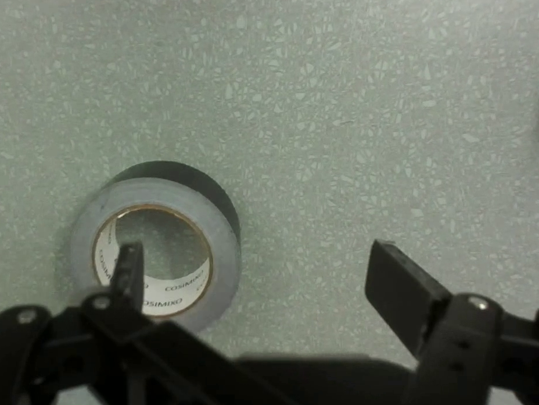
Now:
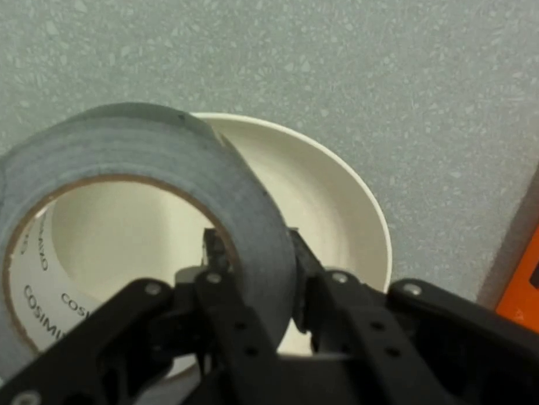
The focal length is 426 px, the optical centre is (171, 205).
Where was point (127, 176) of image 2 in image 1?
moved
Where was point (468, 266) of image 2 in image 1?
out of view
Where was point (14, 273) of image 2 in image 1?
moved
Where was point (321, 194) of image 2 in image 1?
out of view
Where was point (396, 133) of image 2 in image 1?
hidden
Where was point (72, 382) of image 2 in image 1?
on the gripper
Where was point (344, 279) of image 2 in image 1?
on the gripper
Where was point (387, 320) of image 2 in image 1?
on the gripper
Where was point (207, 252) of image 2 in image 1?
on the gripper
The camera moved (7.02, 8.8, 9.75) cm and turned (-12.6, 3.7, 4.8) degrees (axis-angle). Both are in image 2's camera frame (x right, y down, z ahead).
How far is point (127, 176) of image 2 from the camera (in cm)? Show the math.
Match in image 1: it moved, so can't triangulate
Estimated depth ≈ 13.1 cm
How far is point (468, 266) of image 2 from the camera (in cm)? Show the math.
Match in image 1: out of view, so can't triangulate
Estimated depth ≈ 31.4 cm
